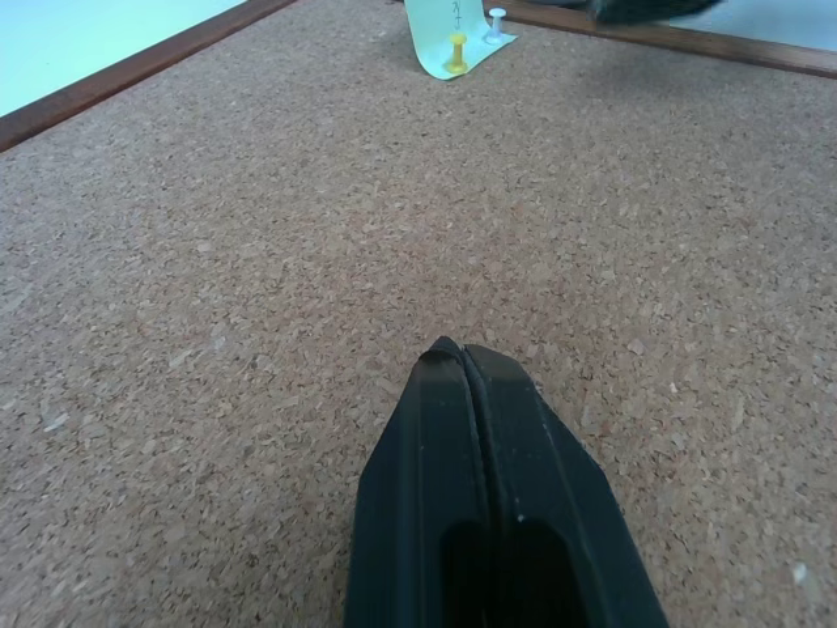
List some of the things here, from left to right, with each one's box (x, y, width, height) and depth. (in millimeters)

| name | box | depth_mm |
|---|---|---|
| light green paper note | [405, 0, 110, 80] | 200 |
| yellow push pin | [445, 33, 23, 42] | 201 |
| light blue push pin | [484, 8, 22, 38] | 216 |

